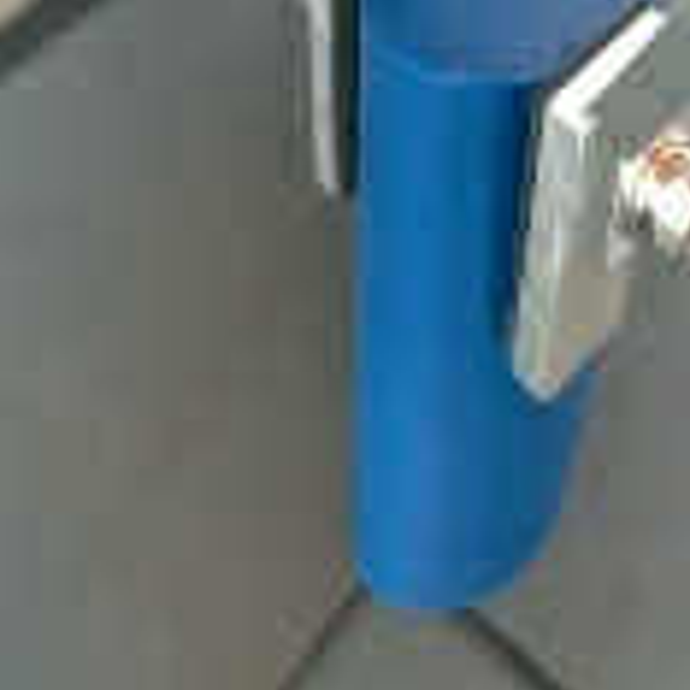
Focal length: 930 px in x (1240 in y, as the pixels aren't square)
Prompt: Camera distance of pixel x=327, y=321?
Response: about 40.6 centimeters

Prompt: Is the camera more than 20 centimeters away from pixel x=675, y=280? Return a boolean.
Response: true

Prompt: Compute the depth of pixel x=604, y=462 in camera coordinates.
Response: about 36.6 centimeters

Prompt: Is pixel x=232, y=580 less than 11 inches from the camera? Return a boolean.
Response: false

